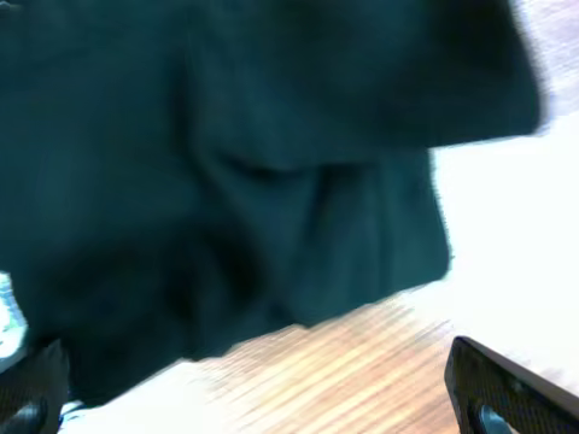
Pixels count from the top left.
Estimate the distance between the camera and the point at [194, 414].
1) 16.7 cm 2) 7.8 cm 3) 36.0 cm 4) 77.3 cm
-> 1) 16.7 cm
Measure the straight-line distance from the point at [560, 240] to the point at [194, 414].
1) 21.3 cm 2) 37.0 cm
-> 1) 21.3 cm
please estimate depth for the point at [208, 375]
1) 10.7 cm 2) 4.5 cm 3) 16.6 cm 4) 6.9 cm
-> 3) 16.6 cm
Now find how far the point at [265, 356] is from the point at [502, 267].
1) 26.3 cm 2) 51.4 cm 3) 6.9 cm 4) 13.4 cm
-> 4) 13.4 cm
how far is the point at [208, 375] from the point at [458, 355] in real life
1) 11.0 cm 2) 15.6 cm
-> 1) 11.0 cm
Camera-to-point at [502, 267] range?
1) 14.8 cm 2) 21.5 cm
-> 2) 21.5 cm
I'd like the distance from the camera to the point at [560, 240].
1) 22.7 cm 2) 10.6 cm
-> 1) 22.7 cm
